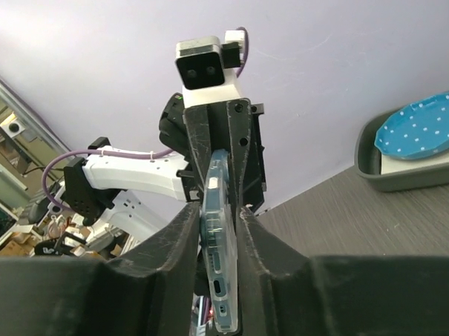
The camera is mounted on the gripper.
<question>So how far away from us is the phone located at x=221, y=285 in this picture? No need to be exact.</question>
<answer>It's about 14 cm away.</answer>
